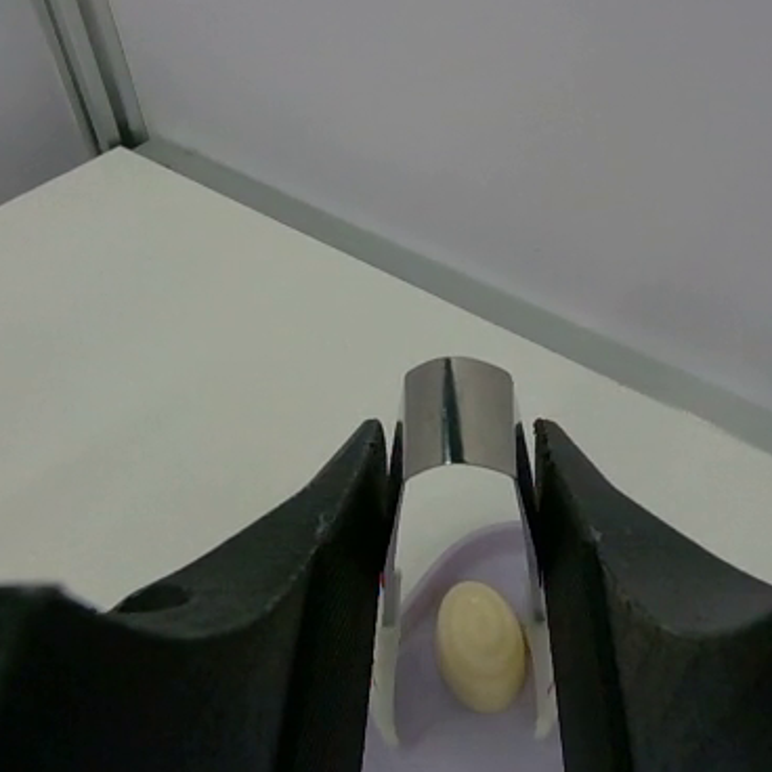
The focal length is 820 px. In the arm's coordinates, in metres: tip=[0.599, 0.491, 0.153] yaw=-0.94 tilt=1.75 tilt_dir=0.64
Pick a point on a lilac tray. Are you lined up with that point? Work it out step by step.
Lilac tray: pixel (462, 768)
Going straight down, the gripper lands at: (452, 755)
Offset right in the picture ~ 0.003 m
Offset up in the picture ~ -0.003 m
Picture right, in the arm's axes = (cos(yaw), sin(yaw)) = (cos(-0.94), sin(-0.94)) = (0.590, -0.808)
Picture up, in the arm's axes = (-sin(yaw), cos(yaw)) = (0.808, 0.590)
Move = offset right * picture right + offset up * picture up = 0.003 * (0.590, -0.808) + (-0.003) * (0.808, 0.590) = (-0.001, -0.004) m
Goal = tip + move = (0.599, 0.491) + (-0.001, -0.004) = (0.598, 0.487) m
Distance to move = sqrt((-0.001)**2 + (-0.004)**2) = 0.004 m
Lined up (within 0.02 m)? 0.004 < 0.02, so yes
